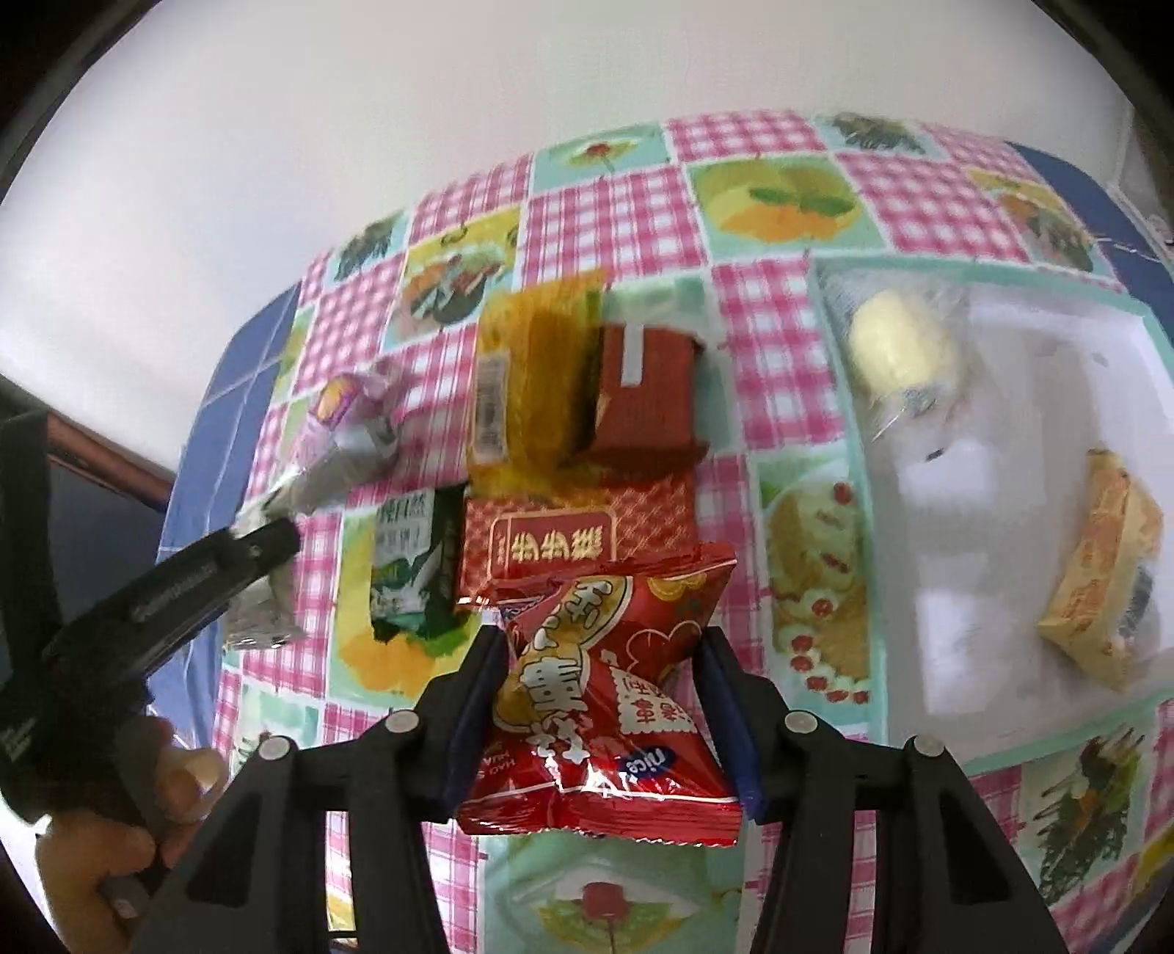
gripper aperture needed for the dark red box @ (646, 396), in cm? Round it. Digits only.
4

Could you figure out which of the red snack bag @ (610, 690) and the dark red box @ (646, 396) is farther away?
dark red box

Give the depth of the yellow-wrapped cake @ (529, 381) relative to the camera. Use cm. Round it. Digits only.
18

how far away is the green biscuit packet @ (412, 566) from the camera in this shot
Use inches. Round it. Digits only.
8

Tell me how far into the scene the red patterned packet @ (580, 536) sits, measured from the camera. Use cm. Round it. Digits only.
19

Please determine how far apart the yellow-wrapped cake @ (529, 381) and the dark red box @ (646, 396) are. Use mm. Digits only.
50

